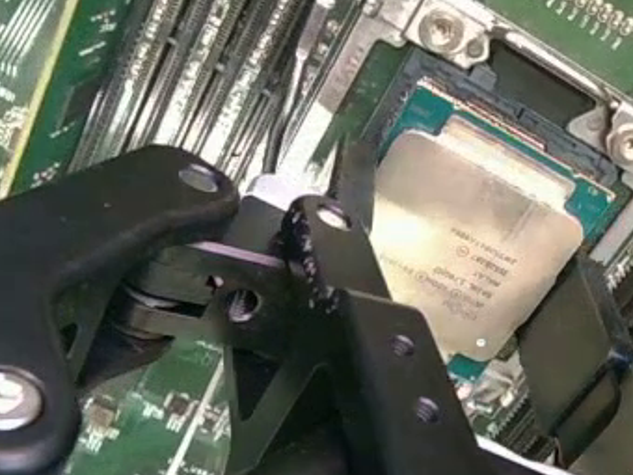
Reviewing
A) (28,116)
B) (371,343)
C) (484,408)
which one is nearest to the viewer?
(371,343)

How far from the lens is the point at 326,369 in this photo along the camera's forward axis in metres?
0.088

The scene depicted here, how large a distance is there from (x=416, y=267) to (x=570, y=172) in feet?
0.122

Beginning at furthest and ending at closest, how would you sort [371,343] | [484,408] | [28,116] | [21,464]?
[484,408], [28,116], [371,343], [21,464]

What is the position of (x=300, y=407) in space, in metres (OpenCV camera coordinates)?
(-0.002, 0.021, 0.092)

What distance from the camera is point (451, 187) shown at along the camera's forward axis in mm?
137

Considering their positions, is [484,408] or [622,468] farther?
[484,408]

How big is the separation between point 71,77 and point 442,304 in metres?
0.081

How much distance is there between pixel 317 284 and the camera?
0.321ft

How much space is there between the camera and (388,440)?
0.071 m

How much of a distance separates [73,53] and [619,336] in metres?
0.105

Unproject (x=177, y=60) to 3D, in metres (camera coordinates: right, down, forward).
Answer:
(-0.028, -0.036, 0.156)

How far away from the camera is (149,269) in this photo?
0.335 ft

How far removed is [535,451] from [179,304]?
4.85 inches

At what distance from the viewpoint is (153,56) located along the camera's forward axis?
15.6 cm

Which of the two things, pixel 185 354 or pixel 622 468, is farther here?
pixel 185 354

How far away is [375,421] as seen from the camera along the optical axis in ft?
0.240

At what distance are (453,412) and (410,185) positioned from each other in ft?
0.217

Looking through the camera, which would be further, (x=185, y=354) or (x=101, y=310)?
(x=185, y=354)

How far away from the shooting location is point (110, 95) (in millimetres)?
161

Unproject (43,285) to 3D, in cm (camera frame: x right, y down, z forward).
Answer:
(-2.7, 0.5, 7.8)

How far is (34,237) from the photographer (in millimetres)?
84
